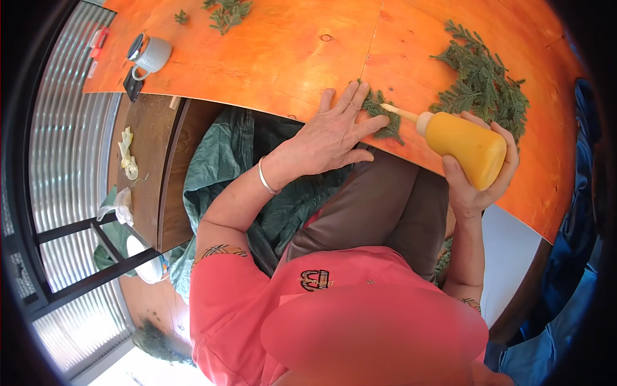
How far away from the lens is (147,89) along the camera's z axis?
1.281 feet

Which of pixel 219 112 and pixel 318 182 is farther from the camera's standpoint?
pixel 318 182

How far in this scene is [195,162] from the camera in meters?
0.447

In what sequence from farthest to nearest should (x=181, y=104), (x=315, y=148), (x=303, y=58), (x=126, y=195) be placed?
(x=126, y=195)
(x=181, y=104)
(x=303, y=58)
(x=315, y=148)

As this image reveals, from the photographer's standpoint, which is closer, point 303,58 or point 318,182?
point 303,58

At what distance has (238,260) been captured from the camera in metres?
0.252

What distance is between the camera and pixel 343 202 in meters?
0.391

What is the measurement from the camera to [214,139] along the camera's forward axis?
46.1cm

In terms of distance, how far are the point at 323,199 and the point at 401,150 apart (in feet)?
1.225

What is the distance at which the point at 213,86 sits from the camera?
33.1cm

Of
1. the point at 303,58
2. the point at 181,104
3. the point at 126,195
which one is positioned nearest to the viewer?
the point at 303,58

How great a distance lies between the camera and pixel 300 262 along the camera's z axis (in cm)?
27.8

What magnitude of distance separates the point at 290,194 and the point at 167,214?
1.370ft

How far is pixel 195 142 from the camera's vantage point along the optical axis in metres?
0.463

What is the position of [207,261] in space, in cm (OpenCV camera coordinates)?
(-13.1, 9.7, 23.2)

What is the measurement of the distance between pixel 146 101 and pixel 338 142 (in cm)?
58.3

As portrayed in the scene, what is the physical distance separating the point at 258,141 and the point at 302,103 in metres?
0.407

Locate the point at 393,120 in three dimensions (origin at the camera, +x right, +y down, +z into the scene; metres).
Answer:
(0.135, -0.105, 0.272)

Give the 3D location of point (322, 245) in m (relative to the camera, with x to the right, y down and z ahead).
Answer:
(0.036, 0.121, 0.413)

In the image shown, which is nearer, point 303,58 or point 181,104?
point 303,58

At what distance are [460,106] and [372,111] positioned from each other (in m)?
0.157

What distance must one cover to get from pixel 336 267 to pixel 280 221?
0.407m

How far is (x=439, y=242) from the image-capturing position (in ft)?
1.190
